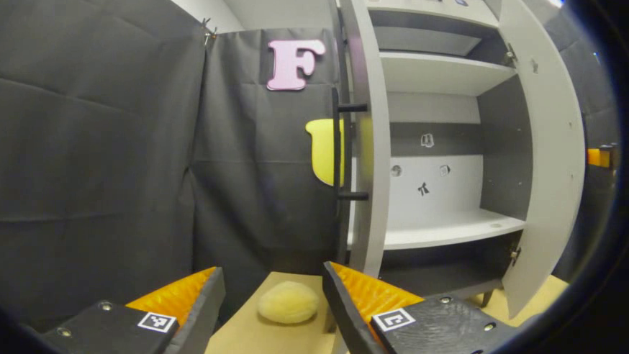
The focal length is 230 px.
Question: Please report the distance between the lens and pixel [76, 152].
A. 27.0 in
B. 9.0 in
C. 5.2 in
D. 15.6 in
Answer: D. 15.6 in

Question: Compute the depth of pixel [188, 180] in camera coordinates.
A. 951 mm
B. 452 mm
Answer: A. 951 mm

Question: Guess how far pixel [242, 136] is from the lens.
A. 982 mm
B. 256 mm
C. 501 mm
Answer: A. 982 mm

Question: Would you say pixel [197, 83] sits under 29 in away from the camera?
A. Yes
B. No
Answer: B. No

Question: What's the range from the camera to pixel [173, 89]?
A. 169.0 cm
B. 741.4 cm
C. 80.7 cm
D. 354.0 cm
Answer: C. 80.7 cm

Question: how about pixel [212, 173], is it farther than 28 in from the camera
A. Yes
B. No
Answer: A. Yes

